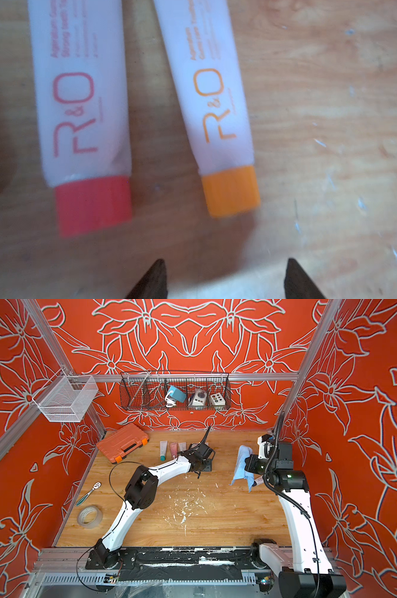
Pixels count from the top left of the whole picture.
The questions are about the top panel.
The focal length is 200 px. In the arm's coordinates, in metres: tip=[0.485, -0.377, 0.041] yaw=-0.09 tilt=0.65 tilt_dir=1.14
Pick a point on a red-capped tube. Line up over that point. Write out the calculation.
Red-capped tube: at (81, 105)
Where the gripper would land: (214, 256)
Gap right in the picture ≈ -0.062 m
Gap up in the picture ≈ 0.069 m
Picture right, in the arm's axes = (cos(yaw), sin(yaw)) = (cos(-0.09), sin(-0.09)) = (0.996, -0.090)
Picture up, in the arm's axes = (-sin(yaw), cos(yaw)) = (0.090, 0.996)
Move = gap right × picture right + gap up × picture up = -0.062 × (0.996, -0.090) + 0.069 × (0.090, 0.996) = (-0.056, 0.074) m
Target = tip + move = (0.485, -0.377) + (-0.056, 0.074) = (0.429, -0.303) m
Distance to move = √((-0.056)² + 0.074²) = 0.093 m
Lined up already (within 0.02 m)? 0.093 ≥ 0.02, so no
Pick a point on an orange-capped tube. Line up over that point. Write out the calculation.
Orange-capped tube: at (214, 105)
Where the gripper would land: (214, 256)
Gap right in the picture ≈ -0.006 m
Gap up in the picture ≈ 0.073 m
Picture right, in the arm's axes = (cos(yaw), sin(yaw)) = (cos(-0.09), sin(-0.09)) = (0.996, -0.090)
Picture up, in the arm's axes = (-sin(yaw), cos(yaw)) = (0.090, 0.996)
Move = gap right × picture right + gap up × picture up = -0.006 × (0.996, -0.090) + 0.073 × (0.090, 0.996) = (0.001, 0.073) m
Target = tip + move = (0.485, -0.377) + (0.001, 0.073) = (0.486, -0.304) m
Distance to move = √(0.001² + 0.073²) = 0.073 m
Lined up already (within 0.02 m)? 0.073 ≥ 0.02, so no
